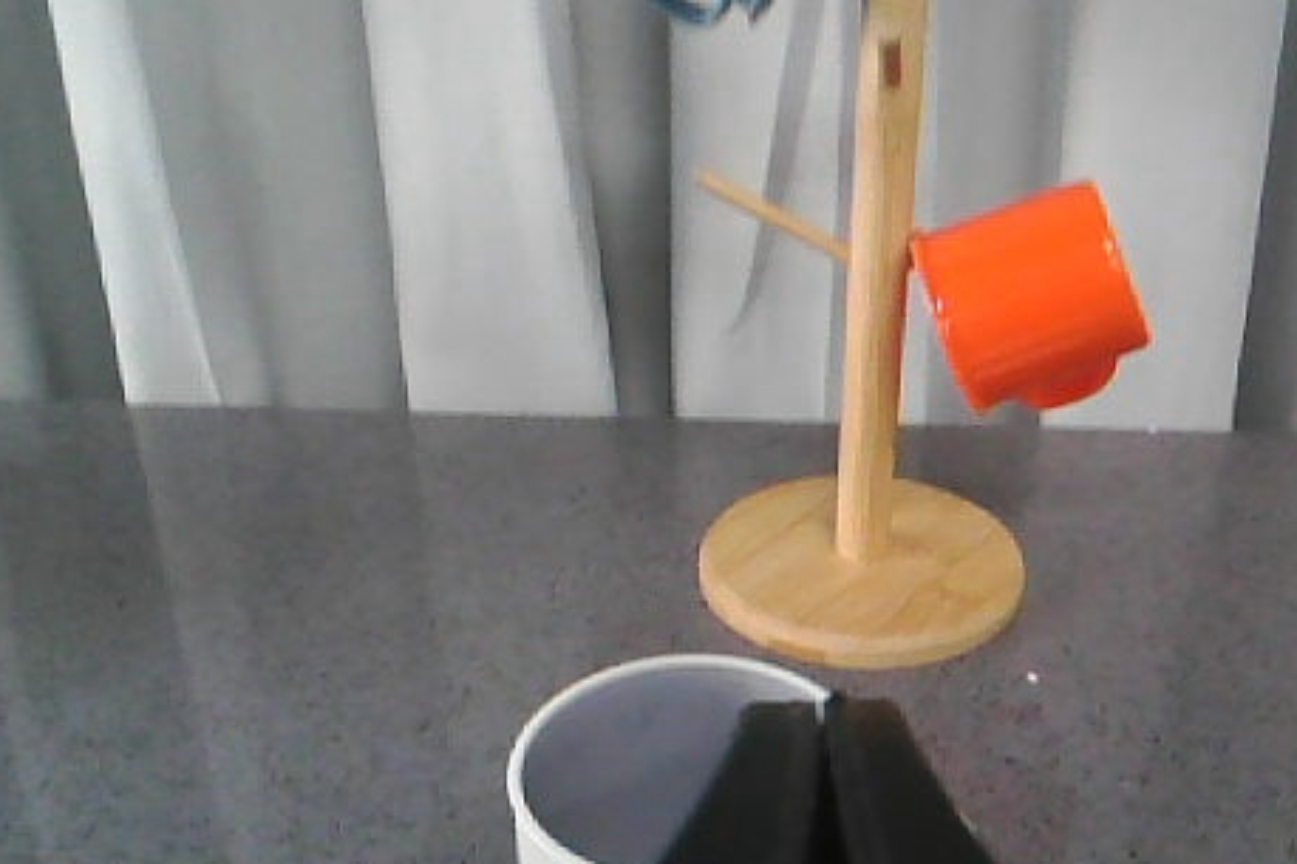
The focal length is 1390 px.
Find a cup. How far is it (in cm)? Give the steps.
Location: (1029, 284)
Edge pixels: (942, 337), (1128, 269)
Span in the image = sqrt((1128 - 942)^2 + (337 - 269)^2) = 198 px
Physical span ≈ 6.7 cm
Distance = focal length * physical span / span in the image = 1390 * 6.7 / 198 = 47.0 cm
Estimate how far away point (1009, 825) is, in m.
0.440
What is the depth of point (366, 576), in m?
0.557
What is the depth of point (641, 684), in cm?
34.9
